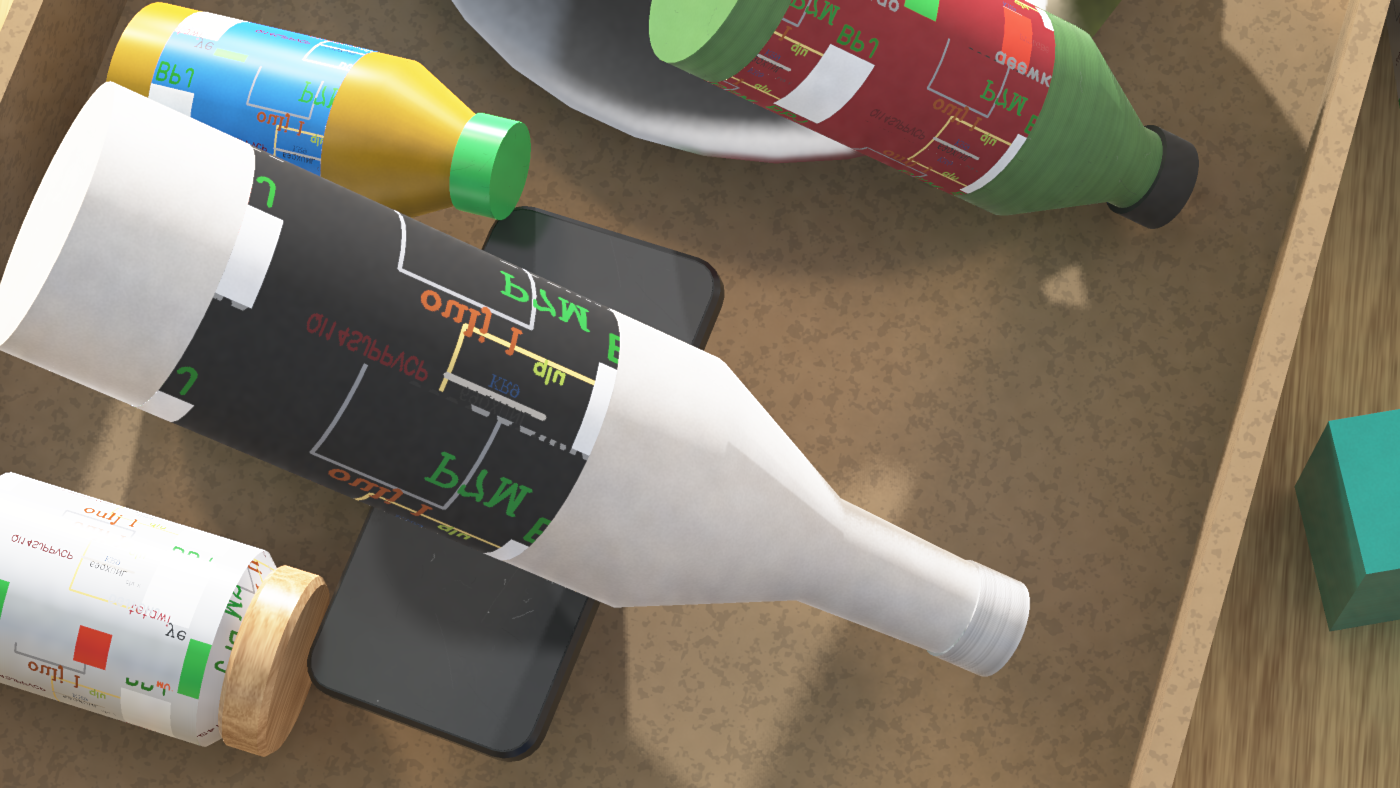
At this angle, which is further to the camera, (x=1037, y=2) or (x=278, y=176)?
(x=1037, y=2)

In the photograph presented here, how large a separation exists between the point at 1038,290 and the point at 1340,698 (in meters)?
0.16

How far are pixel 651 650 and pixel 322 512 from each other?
11.2 cm

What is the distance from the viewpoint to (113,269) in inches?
32.98

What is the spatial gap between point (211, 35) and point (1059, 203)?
0.861 ft

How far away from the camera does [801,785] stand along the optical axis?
1.00m

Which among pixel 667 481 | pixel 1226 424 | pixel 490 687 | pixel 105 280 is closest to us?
pixel 105 280

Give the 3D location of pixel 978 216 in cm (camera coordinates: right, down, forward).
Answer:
(8.9, -5.7, 106.3)

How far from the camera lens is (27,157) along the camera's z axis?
1.04 metres

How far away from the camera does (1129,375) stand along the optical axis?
104.5 cm

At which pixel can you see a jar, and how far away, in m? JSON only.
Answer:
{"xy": [152, 619], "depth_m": 0.962}

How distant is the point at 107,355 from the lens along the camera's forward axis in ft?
2.79

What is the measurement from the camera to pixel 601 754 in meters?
1.01

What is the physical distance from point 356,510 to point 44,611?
112 millimetres

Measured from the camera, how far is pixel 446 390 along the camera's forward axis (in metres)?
0.87

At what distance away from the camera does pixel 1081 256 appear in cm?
105.8

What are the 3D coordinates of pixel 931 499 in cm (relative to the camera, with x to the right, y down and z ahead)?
(7.2, 3.3, 103.3)

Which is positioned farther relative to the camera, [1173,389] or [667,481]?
[1173,389]
